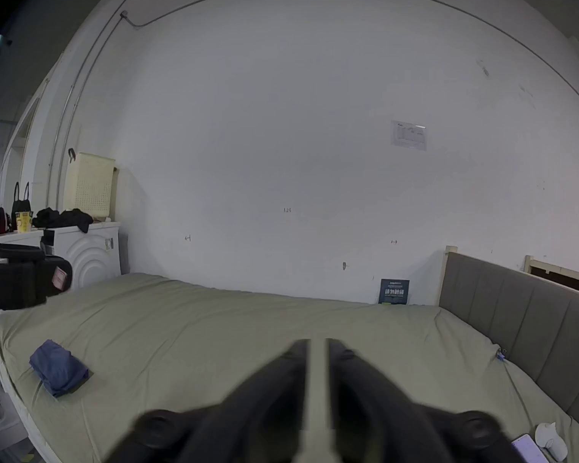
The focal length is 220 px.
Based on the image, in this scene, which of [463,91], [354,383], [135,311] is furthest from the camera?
[463,91]

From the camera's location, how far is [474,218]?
1004 mm

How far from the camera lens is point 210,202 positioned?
4.228 feet

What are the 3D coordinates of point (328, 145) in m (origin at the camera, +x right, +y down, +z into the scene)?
(0.210, -0.491, 1.155)

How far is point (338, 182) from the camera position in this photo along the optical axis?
1156 millimetres

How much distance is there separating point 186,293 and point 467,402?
4.079 ft

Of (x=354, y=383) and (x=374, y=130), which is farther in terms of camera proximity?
(x=374, y=130)

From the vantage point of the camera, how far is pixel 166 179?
134.7 cm

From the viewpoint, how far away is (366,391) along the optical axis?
57 mm

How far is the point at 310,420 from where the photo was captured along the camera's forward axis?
0.338 m

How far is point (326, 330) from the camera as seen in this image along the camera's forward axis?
2.487 ft

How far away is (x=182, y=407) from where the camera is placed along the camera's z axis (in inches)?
13.34

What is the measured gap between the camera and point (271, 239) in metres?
1.229

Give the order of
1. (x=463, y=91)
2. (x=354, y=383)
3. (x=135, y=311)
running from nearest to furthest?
(x=354, y=383) < (x=135, y=311) < (x=463, y=91)

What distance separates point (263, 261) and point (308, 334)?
0.594 metres

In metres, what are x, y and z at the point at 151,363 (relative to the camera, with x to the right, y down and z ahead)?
(-0.410, 0.359, 0.461)

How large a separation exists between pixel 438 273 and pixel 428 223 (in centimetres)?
31.4

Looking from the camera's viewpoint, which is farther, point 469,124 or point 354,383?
point 469,124

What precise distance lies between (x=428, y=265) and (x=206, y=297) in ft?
4.086

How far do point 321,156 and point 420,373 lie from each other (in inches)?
43.88

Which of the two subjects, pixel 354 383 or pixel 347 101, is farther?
pixel 347 101

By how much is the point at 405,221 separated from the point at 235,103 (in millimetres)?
1283

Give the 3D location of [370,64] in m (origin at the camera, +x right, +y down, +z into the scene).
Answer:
(0.475, -1.101, 1.069)
